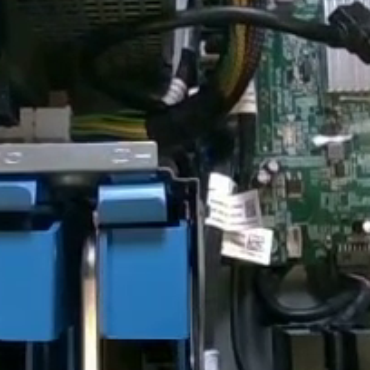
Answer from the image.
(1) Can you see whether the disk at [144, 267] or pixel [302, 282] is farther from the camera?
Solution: Pixel [302, 282] sits farther back.
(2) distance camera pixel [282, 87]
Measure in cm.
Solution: About 31.7 cm.
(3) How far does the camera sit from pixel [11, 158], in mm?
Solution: It's roughly 172 mm from the lens.
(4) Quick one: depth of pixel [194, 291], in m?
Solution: The depth is 0.175 m.
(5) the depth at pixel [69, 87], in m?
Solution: Pixel [69, 87] sits about 0.306 m away.
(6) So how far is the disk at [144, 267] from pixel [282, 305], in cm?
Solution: Around 14.7 cm.
